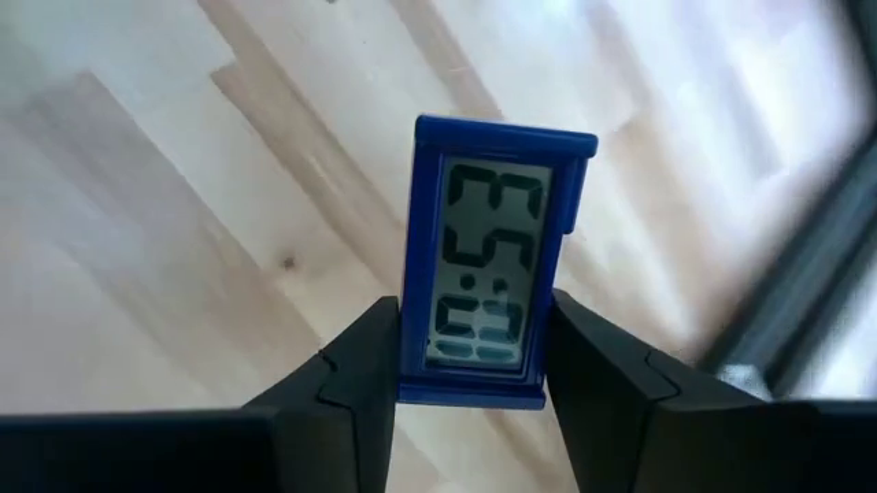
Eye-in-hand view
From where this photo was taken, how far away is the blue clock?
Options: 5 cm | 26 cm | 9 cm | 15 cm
9 cm
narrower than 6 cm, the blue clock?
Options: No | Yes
Yes
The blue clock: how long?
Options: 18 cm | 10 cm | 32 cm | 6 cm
6 cm
